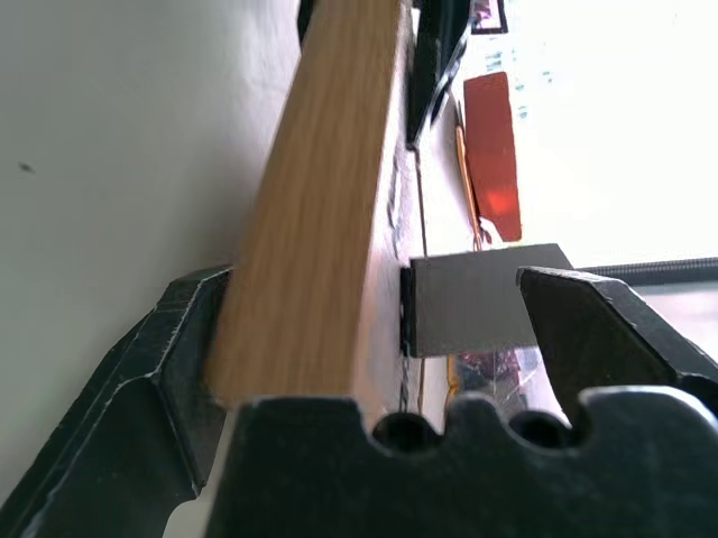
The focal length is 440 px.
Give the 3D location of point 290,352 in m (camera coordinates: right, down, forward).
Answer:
(-0.009, 0.012, 0.066)

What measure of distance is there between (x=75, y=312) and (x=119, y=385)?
0.033 metres

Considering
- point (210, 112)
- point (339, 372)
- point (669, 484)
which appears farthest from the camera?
point (210, 112)

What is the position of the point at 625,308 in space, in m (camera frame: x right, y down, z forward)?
(0.043, 0.006, 0.070)

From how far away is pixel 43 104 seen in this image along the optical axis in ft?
0.282

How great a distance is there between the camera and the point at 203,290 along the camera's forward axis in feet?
0.249

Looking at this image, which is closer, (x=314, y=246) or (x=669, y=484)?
(x=669, y=484)

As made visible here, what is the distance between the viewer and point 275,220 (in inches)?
3.04

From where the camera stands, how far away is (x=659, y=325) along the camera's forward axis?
2.65 inches

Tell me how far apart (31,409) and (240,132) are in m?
0.101

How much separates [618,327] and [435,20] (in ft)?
0.347

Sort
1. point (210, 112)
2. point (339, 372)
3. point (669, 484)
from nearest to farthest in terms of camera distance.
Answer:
point (669, 484) < point (339, 372) < point (210, 112)

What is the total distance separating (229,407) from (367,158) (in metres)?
0.049

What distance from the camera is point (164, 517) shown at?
0.067 m

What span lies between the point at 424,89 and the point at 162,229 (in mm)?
83

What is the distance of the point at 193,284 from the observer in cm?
7.8

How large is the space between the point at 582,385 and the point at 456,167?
0.488 metres

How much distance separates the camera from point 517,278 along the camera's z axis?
107 millimetres

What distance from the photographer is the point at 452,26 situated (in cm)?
13.2

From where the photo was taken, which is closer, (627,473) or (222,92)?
(627,473)

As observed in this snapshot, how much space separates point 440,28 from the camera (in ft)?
0.428

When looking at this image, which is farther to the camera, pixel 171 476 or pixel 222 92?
pixel 222 92

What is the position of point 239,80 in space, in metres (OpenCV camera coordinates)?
(-0.039, -0.064, 0.150)
